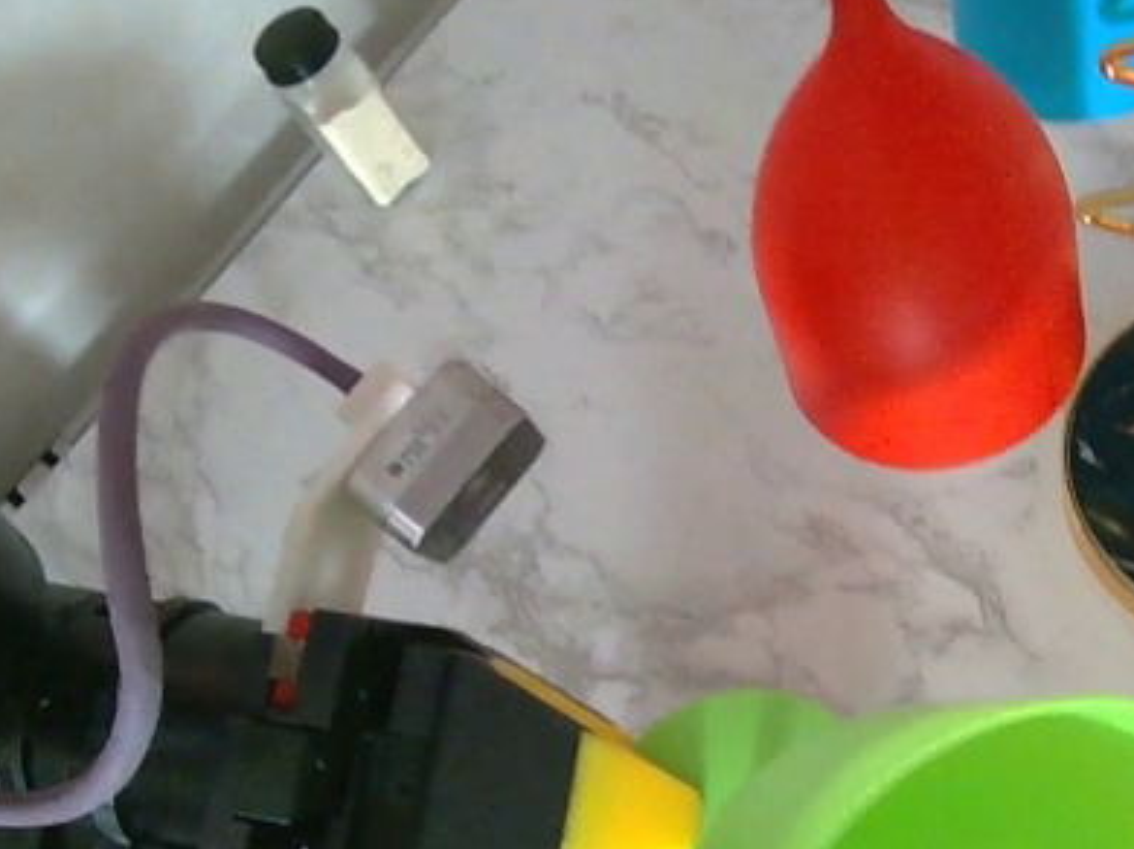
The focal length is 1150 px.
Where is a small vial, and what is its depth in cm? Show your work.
Position in the image: (315, 71)
Endpoints: (276, 21), (407, 185)
Size in the image = sqrt((407 - 276)**2 + (185 - 21)**2) = 210 px
Physical size ~ 10.7 cm
Depth = focal length * physical size / size in the image = 1150 * 10.7 / 210 = 58.6 cm
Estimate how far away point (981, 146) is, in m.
0.24
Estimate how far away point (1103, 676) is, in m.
0.40
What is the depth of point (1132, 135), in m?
0.50
